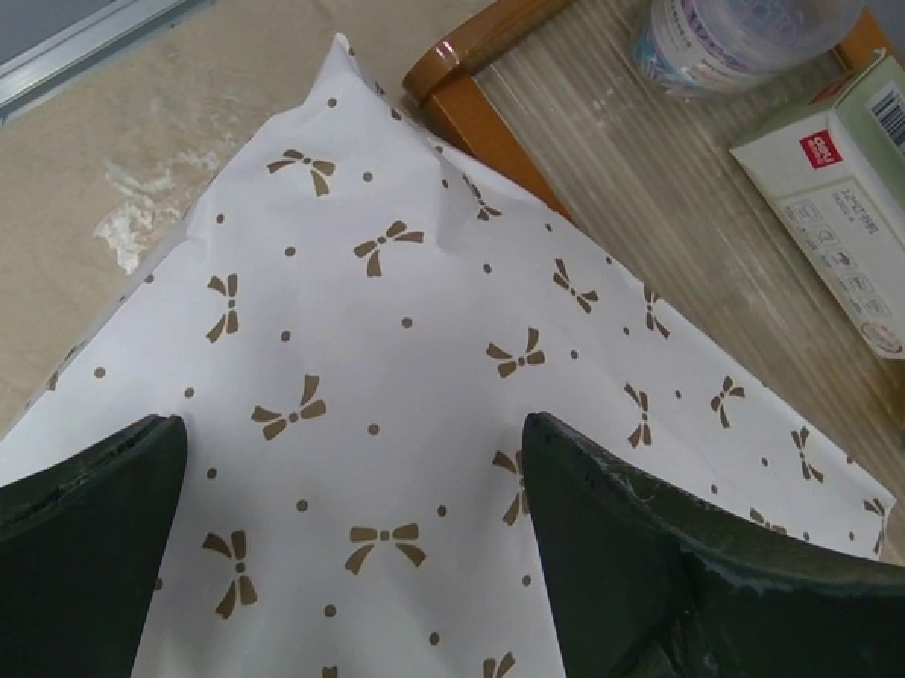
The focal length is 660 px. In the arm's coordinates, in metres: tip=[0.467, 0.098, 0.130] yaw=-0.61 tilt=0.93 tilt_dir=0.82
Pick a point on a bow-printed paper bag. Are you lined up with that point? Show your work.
Bow-printed paper bag: pixel (372, 310)
Going straight down, the gripper lands at: (349, 424)
Error right in the picture ≈ 0.006 m
Error up in the picture ≈ 0.028 m
Picture right, in the arm's axes = (cos(yaw), sin(yaw)) = (cos(-0.61), sin(-0.61)) = (0.820, -0.573)
Picture up, in the arm's axes = (-sin(yaw), cos(yaw)) = (0.573, 0.820)
Move = error right · picture right + error up · picture up = 0.006 · (0.820, -0.573) + 0.028 · (0.573, 0.820) = (0.021, 0.020) m
Target = tip + move = (0.467, 0.098) + (0.021, 0.020) = (0.488, 0.118) m
Length of the move = √(0.021² + 0.020²) = 0.029 m
Lined up (within 0.02 m)? 0.029 ≥ 0.02, so no
